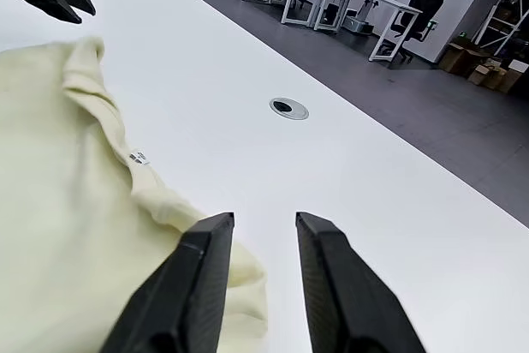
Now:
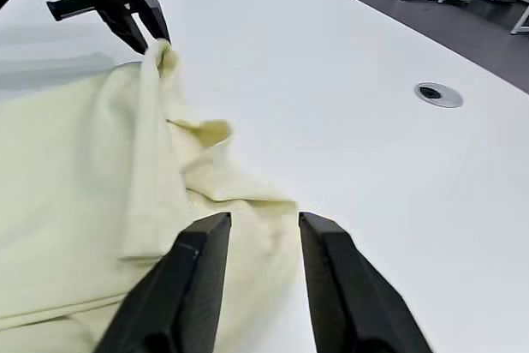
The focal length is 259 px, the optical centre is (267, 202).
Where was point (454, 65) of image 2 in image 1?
[305, 84]
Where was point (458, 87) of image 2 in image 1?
[303, 102]
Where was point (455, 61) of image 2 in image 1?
[306, 80]
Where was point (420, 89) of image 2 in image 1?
[274, 103]
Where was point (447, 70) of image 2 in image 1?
[298, 88]
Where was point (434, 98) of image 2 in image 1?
[285, 111]
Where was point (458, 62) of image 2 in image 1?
[308, 82]
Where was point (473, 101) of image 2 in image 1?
[316, 114]
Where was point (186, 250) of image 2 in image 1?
on the gripper
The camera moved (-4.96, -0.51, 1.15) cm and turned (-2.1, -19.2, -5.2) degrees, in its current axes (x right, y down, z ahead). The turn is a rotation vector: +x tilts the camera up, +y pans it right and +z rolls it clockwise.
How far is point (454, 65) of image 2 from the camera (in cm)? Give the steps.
Match in image 1: (305, 84)
Lens distortion: small
Corrected for the turn = (305, 84) rotated by (2.1, 19.2, 5.2) degrees = (417, 65)
Parallax in x = 417 - 454 = -37 px
Pixels from centre = 417 - 267 = 150 px
Depth = (focal length * move right - pixels from centre * move ahead) / parallax = (259 * (-4.96) - 150 * 1.15) / (-37) = (-1284.64 - 172.5) / (-37) = -1457.14 / (-37) = 39.4 cm
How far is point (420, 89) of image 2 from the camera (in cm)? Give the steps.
Match in image 1: (274, 103)
Lens distortion: small
Corrected for the turn = (274, 103) rotated by (2.1, 19.2, 5.2) degrees = (377, 89)
Parallax in x = 377 - 420 = -43 px
Pixels from centre = 377 - 267 = 110 px
Depth = (focal length * move right - pixels from centre * move ahead) / parallax = (259 * (-4.96) - 110 * 1.15) / (-43) = (-1284.64 - 126.5) / (-43) = -1411.14 / (-43) = 32.8 cm
